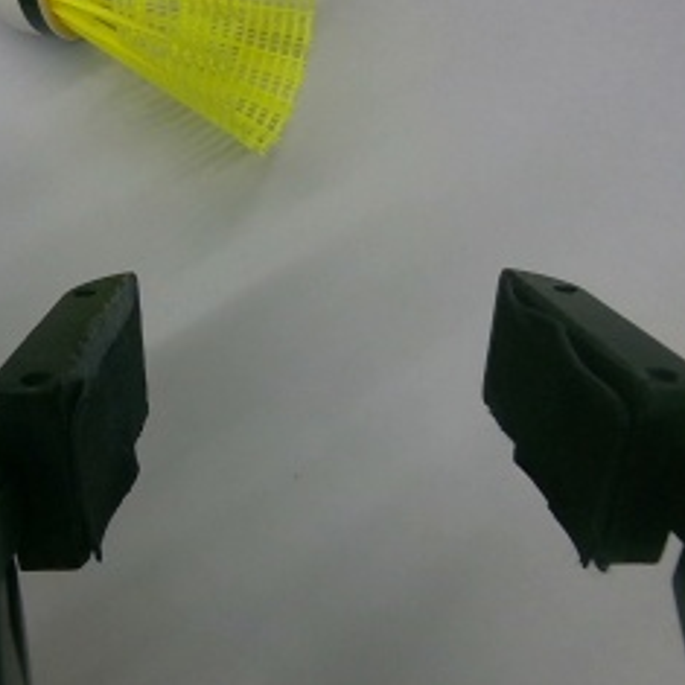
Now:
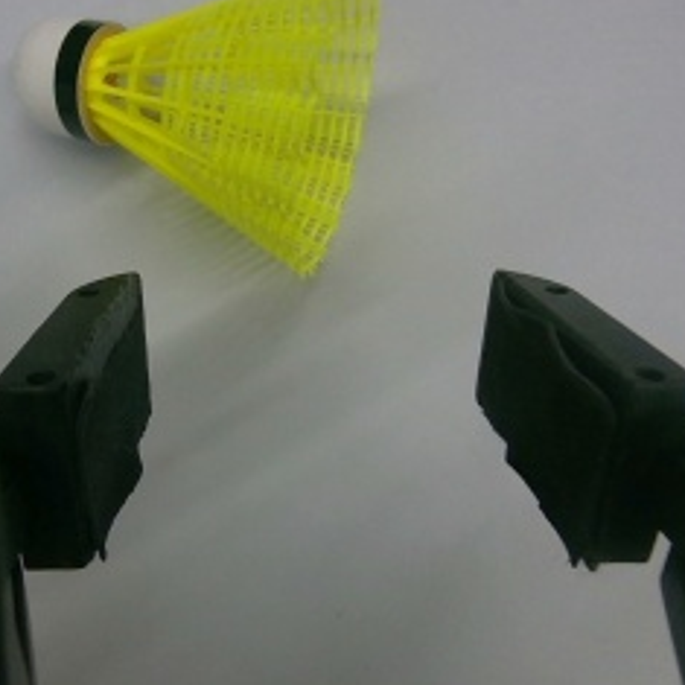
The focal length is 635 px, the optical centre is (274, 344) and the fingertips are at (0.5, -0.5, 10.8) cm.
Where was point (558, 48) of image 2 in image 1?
out of view
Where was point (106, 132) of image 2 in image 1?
[68, 24]
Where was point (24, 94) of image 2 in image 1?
out of view
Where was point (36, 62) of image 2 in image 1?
out of view
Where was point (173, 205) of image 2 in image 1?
[137, 98]
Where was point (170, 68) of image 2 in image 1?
out of view
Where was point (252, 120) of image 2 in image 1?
out of view
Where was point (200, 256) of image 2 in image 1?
[162, 148]
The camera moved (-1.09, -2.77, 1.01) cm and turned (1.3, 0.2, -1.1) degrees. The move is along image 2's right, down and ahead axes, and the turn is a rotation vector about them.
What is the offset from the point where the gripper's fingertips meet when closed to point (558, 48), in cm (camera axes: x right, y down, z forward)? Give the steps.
Match in image 1: out of view, so can't triangulate
Depth ~ 18.2 cm
Right of the camera = (x - centre x) * depth / focal length = (558 - 274) * 18.2 / 635 = 8.1 cm
Down from the camera = (y - centre y) * depth / focal length = (48 - 344) * 18.2 / 635 = -8.5 cm
From the fingertips = (right, down, depth) - fingertips = (8.1, -8.5, 18.2) - (0.5, -0.5, 10.8) = (7.6, -8.0, 7.4) cm
If I closed now, would that point be between the fingertips? no
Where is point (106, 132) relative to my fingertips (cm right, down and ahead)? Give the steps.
Match in image 1: (68, 24)
Lens distortion: small
Without the rotation = (68, 24) rotated by (-1.3, -0.2, 1.1) degrees = (74, 38)
Disparity in y = 38 - 132 = -94 px
Pixels from centre = 38 - 344 = -306 px
Depth = (focal length * move down - pixels from centre * move ahead) / disparity = (635 * (-2.77) - (-306) * 1.01) / (-94) = (-1758.95 - (-309.06)) / (-94) = -1449.89 / (-94) = 15.4 cm
Right of the camera = (x - centre x) * depth / focal length = (106 - 274) * 15.4 / 635 = -4.1 cm
Down from the camera = (y - centre y) * depth / focal length = (132 - 344) * 15.4 / 635 = -5.1 cm
From the fingertips = (right, down, depth) - fingertips = (-4.1, -5.1, 15.4) - (0.5, -0.5, 10.8) = (-4.6, -4.6, 4.6) cm
If I closed now, would that point be between the fingertips? no
